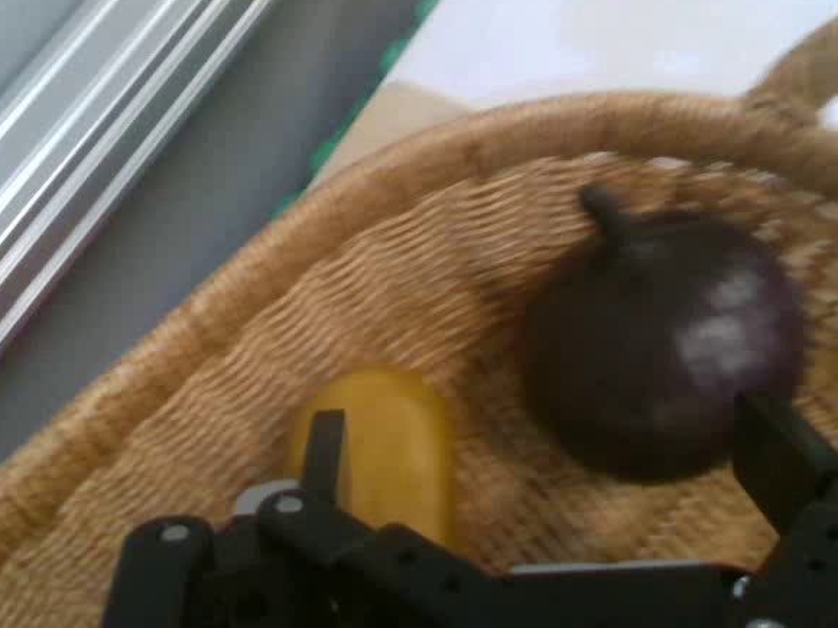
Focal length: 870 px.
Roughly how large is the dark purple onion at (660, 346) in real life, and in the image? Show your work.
Real size: about 8.0 cm
Opposite edges: (633, 481), (689, 209)
Size in pixels = sqrt((689 - 633)^2 + (481 - 209)^2) = 278 px
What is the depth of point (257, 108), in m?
0.63
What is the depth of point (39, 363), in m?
0.55
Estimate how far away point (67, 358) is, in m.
0.57
